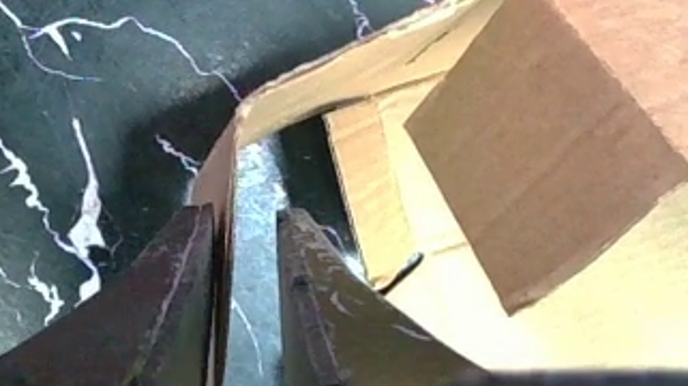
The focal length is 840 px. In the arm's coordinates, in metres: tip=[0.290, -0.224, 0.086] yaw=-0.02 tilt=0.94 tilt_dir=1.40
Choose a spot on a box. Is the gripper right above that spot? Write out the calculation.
Box: at (648, 149)
Spot straight below the gripper: (189, 206)
Gap right in the image ~ 0.066 m
Gap up in the image ~ 0.014 m
Image right, in the arm's axes = (cos(yaw), sin(yaw)) = (cos(-0.02), sin(-0.02)) = (1.000, -0.020)
Image up, in the arm's axes = (-sin(yaw), cos(yaw)) = (0.020, 1.000)
Move = gap right * image right + gap up * image up = 0.066 * (1.000, -0.020) + 0.014 * (0.020, 1.000) = (0.066, 0.013) m
Target = tip + move = (0.290, -0.224) + (0.066, 0.013) = (0.356, -0.211) m
Distance to move = sqrt(0.066**2 + 0.013**2) = 0.067 m
Lined up (within 0.02 m)? 0.067 >= 0.02, so no
